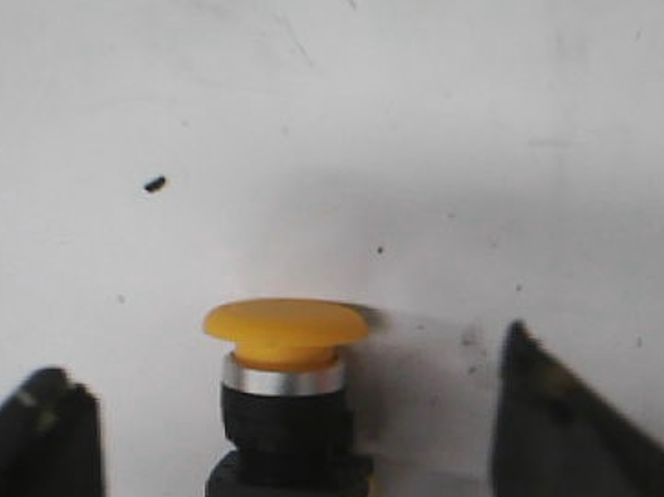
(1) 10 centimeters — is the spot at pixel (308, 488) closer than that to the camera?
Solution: no
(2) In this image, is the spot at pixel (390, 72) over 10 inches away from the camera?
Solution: no
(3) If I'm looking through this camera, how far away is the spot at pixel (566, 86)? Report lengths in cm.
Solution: 21.5 centimeters
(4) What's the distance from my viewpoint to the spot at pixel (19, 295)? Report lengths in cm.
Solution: 23.1 centimeters
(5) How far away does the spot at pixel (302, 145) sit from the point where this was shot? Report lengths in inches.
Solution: 8.7 inches
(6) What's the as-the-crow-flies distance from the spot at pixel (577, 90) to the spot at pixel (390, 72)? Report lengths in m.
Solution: 0.044 meters
